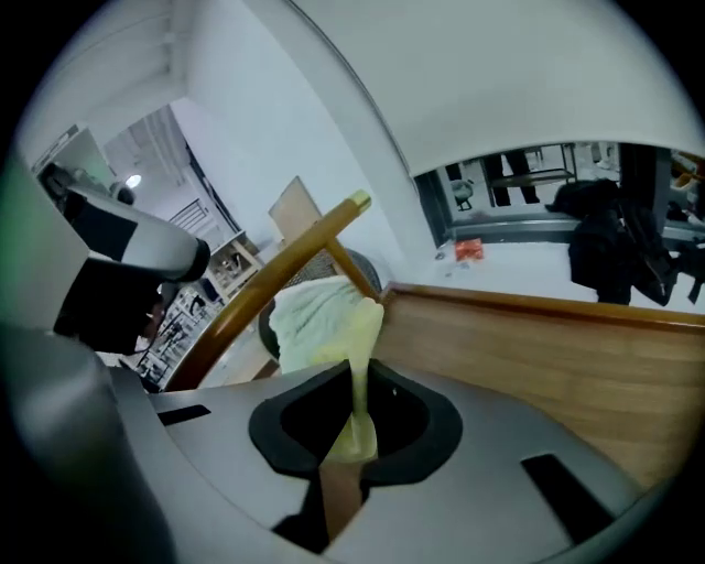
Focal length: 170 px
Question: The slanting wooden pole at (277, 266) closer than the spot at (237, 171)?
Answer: yes

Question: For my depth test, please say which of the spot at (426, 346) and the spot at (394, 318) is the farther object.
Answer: The spot at (394, 318) is farther.

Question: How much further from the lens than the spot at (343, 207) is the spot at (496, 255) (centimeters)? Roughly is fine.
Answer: The spot at (496, 255) sits 35 cm further back.

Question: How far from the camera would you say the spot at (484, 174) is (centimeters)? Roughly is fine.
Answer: The spot at (484, 174) sits about 97 cm away.

